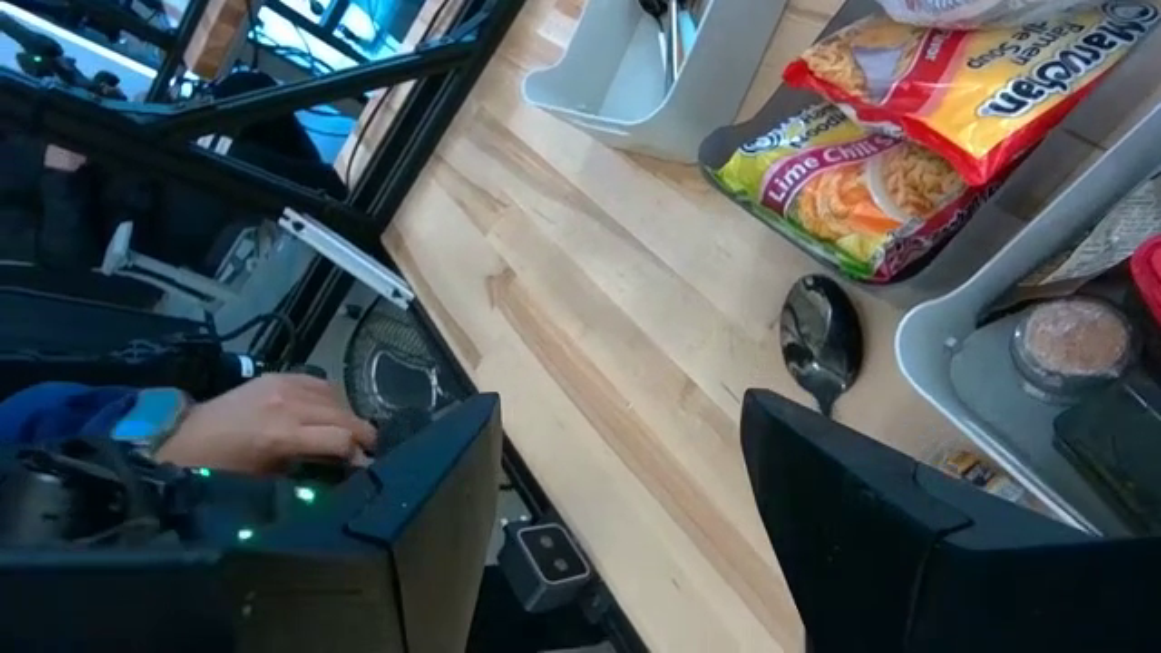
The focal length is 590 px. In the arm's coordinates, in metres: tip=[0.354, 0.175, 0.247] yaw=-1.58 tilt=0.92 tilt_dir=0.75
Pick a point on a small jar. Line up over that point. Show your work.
Small jar: at (1074, 341)
Going straight down, the gripper lands at: (938, 453)
Offset right in the picture ≈ 0.062 m
Offset up in the picture ≈ 0.039 m
Picture right, in the arm's axes = (cos(yaw), sin(yaw)) = (cos(-1.58), sin(-1.58)) = (-0.009, -1.000)
Picture up, in the arm's axes = (-sin(yaw), cos(yaw)) = (1.000, -0.009)
Move = offset right × picture right + offset up × picture up = 0.062 × (-0.009, -1.000) + 0.039 × (1.000, -0.009) = (0.038, -0.062) m
New position = tip + move = (0.354, 0.175) + (0.038, -0.062) = (0.392, 0.113) m
Distance to move = √(0.038² + (-0.062)²) = 0.073 m
Lined up already (within 0.02 m)? 0.073 ≥ 0.02, so no
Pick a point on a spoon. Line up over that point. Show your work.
Spoon: at (820, 327)
Going straight down, the gripper lands at: (938, 453)
Offset right in the picture ≈ -0.042 m
Offset up in the picture ≈ 0.067 m
Picture right, in the arm's axes = (cos(yaw), sin(yaw)) = (cos(-1.58), sin(-1.58)) = (-0.009, -1.000)
Picture up, in the arm's axes = (-sin(yaw), cos(yaw)) = (1.000, -0.009)
Move = offset right × picture right + offset up × picture up = -0.042 × (-0.009, -1.000) + 0.067 × (1.000, -0.009) = (0.067, 0.041) m
New position = tip + move = (0.354, 0.175) + (0.067, 0.041) = (0.421, 0.216) m
Distance to move = √(0.067² + 0.041²) = 0.079 m
Lined up already (within 0.02 m)? 0.079 ≥ 0.02, so no
